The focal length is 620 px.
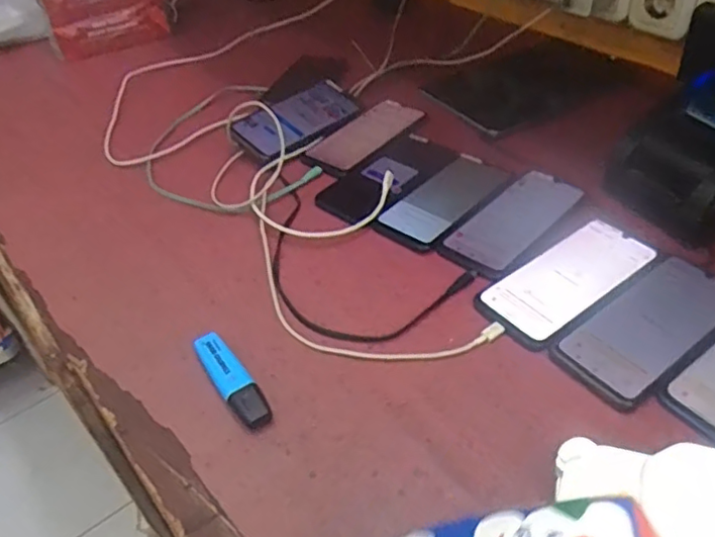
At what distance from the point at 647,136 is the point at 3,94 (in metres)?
0.837

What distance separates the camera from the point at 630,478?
1.250 ft

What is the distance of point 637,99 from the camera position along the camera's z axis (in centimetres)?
66.9

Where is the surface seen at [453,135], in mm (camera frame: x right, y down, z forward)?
(114, -158, 733)

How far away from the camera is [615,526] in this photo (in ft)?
0.755

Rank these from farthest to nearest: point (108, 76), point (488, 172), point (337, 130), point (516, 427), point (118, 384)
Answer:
point (108, 76)
point (337, 130)
point (488, 172)
point (118, 384)
point (516, 427)

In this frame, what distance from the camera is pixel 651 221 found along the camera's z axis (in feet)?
1.896

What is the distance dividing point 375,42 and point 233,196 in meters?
0.510

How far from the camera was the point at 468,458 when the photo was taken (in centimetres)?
44.5

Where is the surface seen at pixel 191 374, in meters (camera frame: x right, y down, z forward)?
(-0.138, 0.088, 0.519)

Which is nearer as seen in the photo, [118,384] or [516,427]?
[516,427]

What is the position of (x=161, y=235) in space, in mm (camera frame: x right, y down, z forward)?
(-211, -36, 675)

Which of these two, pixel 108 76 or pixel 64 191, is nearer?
pixel 64 191

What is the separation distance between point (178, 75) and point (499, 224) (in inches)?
22.30

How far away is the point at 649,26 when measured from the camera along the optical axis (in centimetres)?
74.8

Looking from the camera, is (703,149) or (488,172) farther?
(488,172)

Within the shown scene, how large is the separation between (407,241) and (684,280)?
9.86 inches

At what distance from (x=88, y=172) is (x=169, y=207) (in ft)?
0.422

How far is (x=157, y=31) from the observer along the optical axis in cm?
101.0

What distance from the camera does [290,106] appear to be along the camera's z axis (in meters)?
0.767

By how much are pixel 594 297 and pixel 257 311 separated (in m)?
0.296

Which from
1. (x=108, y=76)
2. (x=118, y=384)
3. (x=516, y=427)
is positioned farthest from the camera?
(x=108, y=76)

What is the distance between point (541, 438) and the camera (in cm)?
44.6
